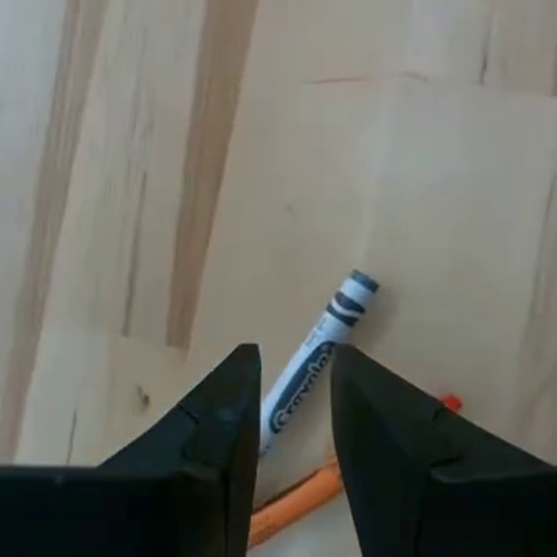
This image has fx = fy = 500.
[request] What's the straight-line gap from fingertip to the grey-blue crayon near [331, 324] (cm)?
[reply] Approximately 2.5 centimeters.
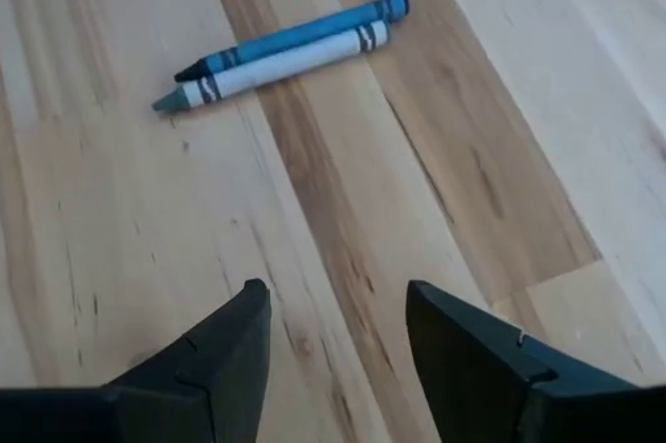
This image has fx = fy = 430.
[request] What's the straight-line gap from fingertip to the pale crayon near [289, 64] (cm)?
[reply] Approximately 9.2 centimeters.
